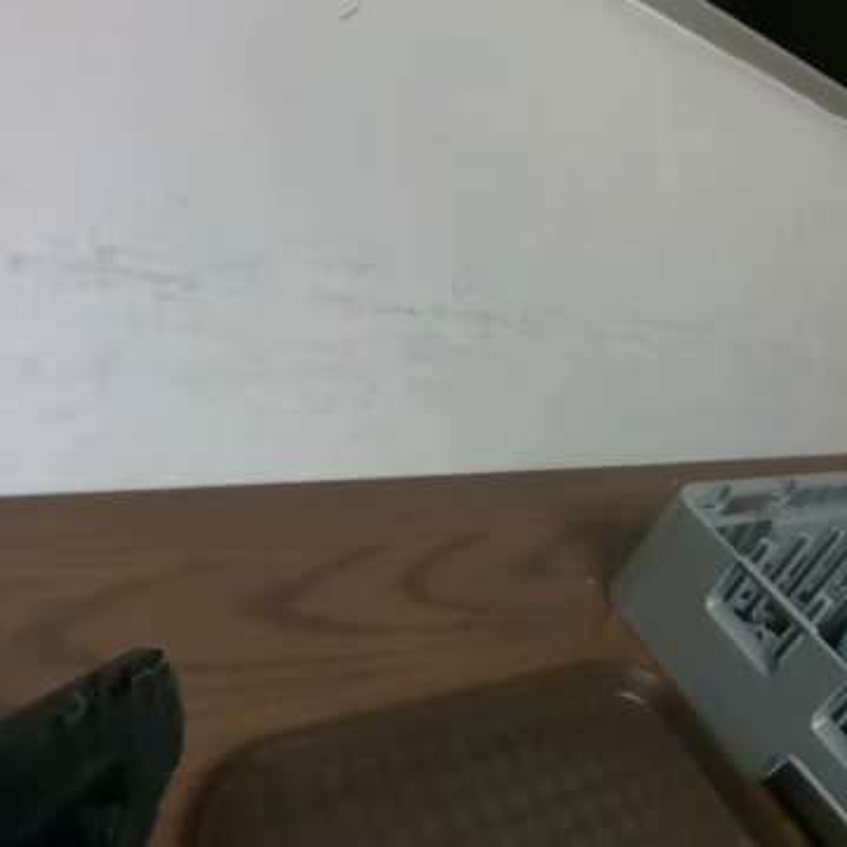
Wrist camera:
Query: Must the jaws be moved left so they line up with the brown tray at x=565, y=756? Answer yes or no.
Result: No.
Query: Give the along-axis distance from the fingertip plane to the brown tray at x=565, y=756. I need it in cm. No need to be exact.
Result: 23
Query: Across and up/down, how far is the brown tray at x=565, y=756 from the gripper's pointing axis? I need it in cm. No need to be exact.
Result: 2 to the right; 29 down
